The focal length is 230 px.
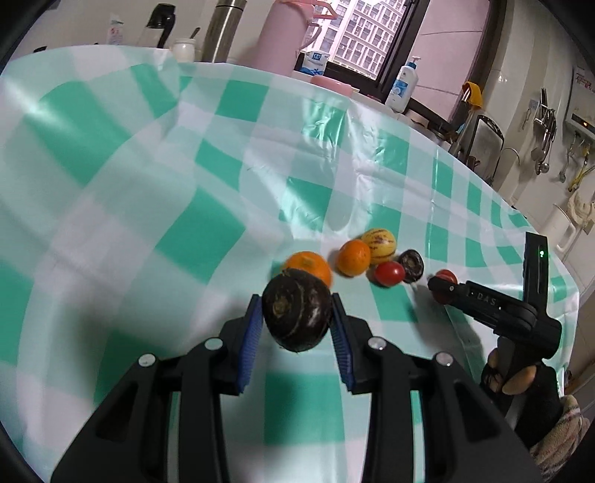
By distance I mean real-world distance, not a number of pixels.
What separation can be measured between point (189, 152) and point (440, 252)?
0.370 meters

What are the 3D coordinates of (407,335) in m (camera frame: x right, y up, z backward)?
(0.115, -0.094, -0.203)

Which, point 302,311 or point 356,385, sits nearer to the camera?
point 356,385

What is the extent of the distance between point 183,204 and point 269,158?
155mm

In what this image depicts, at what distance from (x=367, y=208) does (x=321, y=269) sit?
0.462ft

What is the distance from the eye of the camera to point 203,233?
14.6 centimetres

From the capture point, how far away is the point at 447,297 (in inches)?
8.47

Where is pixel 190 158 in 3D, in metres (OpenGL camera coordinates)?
(-0.094, 0.077, -0.178)

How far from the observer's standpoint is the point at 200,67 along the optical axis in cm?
22.2

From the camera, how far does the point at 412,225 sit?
1.001 ft

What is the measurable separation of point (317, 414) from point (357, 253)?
156 mm

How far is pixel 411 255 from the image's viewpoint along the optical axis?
27.1cm

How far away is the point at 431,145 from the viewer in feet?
1.003

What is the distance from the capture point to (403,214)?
301 mm

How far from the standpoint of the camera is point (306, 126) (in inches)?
10.15

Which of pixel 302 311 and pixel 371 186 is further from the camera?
pixel 371 186

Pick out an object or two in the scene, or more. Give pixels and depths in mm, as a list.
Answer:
- small red tomato (389, 274): 238 mm
- green-checked worktop (208, 230): 148 mm
- yellow striped fruit (379, 240): 248 mm
- dark purple-brown fruit (296, 314): 101 mm

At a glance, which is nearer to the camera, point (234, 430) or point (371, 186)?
point (234, 430)
